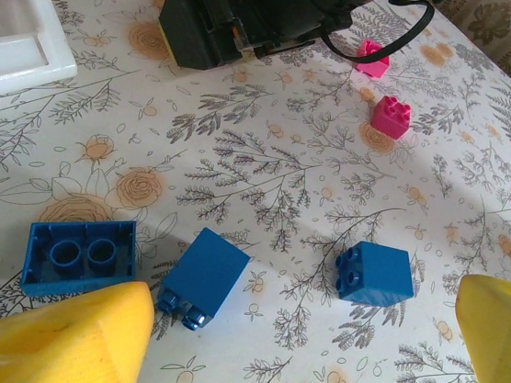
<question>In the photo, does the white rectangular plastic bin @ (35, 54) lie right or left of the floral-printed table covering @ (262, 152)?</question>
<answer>left</answer>
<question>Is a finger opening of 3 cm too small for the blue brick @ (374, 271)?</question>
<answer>yes</answer>
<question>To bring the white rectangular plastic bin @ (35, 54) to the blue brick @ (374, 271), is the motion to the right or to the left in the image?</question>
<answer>right</answer>
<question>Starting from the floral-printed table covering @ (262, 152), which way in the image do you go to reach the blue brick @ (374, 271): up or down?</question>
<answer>down</answer>
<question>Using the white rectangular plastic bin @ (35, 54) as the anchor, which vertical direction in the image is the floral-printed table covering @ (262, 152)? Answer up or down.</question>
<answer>down</answer>
